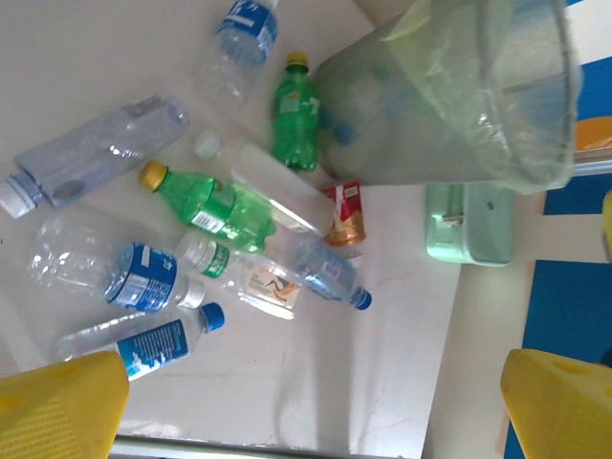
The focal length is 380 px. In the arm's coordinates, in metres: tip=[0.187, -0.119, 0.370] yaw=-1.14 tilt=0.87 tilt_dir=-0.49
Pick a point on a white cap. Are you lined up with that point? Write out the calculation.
White cap: pixel (207, 143)
Where the gripper would land if it went straight down: (58, 276)
Error right in the picture ≈ 0.132 m
Error up in the picture ≈ 0.139 m
Picture right, in the arm's axes = (cos(yaw), sin(yaw)) = (cos(-1.14), sin(-1.14)) = (0.418, -0.909)
Picture up, in the arm's axes = (-sin(yaw), cos(yaw)) = (0.909, 0.418)
Move = error right · picture right + error up · picture up = 0.132 · (0.418, -0.909) + 0.139 · (0.909, 0.418) = (0.182, -0.062) m
New position = tip + move = (0.187, -0.119) + (0.182, -0.062) = (0.369, -0.181) m
Distance to move = √(0.182² + (-0.062)²) = 0.192 m
Lined up (within 0.02 m)? 0.192 ≥ 0.02, so no
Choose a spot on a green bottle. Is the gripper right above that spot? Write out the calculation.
Green bottle: pixel (215, 206)
Where the gripper would land if it went straight down: (58, 276)
Error right in the picture ≈ 0.132 m
Error up in the picture ≈ 0.069 m
Picture right, in the arm's axes = (cos(yaw), sin(yaw)) = (cos(-1.14), sin(-1.14)) = (0.418, -0.909)
Picture up, in the arm's axes = (-sin(yaw), cos(yaw)) = (0.909, 0.418)
Move = error right · picture right + error up · picture up = 0.132 · (0.418, -0.909) + 0.069 · (0.909, 0.418) = (0.118, -0.091) m
New position = tip + move = (0.187, -0.119) + (0.118, -0.091) = (0.305, -0.210) m
Distance to move = √(0.118² + (-0.091)²) = 0.149 m
Lined up (within 0.02 m)? 0.149 ≥ 0.02, so no
